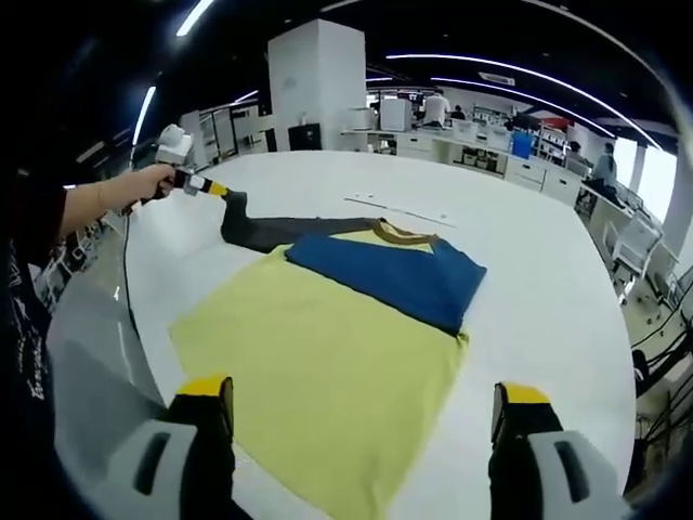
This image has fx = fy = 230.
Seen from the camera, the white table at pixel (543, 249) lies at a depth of 38.4 cm.
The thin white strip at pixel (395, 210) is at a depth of 51.0 cm.
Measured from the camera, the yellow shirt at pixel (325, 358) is 23.7 cm away.
